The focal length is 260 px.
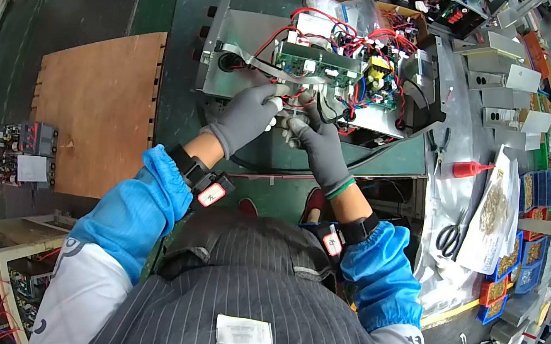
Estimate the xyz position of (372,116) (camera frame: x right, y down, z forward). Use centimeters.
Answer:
(19.0, -10.3, 45.7)

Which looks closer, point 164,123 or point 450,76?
point 164,123

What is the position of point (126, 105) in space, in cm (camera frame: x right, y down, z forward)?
(-77.6, -34.2, 113.3)

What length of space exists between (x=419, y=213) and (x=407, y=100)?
37.9 cm

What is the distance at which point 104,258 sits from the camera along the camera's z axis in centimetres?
22.6

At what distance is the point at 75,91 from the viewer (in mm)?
1104

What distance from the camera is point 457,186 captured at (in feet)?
1.92

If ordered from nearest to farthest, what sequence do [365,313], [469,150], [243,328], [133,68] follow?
[243,328] < [365,313] < [469,150] < [133,68]

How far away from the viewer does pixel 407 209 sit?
742 mm

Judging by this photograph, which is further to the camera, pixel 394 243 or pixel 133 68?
pixel 133 68

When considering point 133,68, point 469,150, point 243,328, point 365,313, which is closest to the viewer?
point 243,328

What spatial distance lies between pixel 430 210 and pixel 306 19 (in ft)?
1.98

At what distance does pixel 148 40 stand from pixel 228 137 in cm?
124.9

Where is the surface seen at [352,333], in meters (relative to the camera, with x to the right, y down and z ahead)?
(0.088, 0.176, 0.228)

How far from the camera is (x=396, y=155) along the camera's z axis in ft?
2.11

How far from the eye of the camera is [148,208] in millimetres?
283

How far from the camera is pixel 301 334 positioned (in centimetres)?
21.0

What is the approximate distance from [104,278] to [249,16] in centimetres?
52.5

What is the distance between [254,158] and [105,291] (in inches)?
17.91

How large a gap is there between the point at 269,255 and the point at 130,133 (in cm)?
109.5

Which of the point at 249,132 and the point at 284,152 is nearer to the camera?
the point at 249,132

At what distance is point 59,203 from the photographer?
3.749 ft

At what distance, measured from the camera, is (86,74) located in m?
1.11
